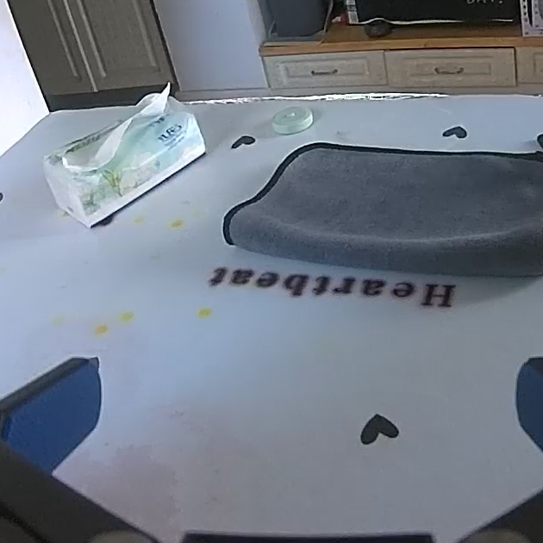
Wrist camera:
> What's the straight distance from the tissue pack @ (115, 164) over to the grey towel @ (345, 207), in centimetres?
26.9
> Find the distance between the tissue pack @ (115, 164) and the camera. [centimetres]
69.6
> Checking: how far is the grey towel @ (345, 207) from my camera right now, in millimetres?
616
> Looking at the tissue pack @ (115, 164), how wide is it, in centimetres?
8.8
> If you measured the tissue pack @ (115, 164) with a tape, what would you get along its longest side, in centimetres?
19.2
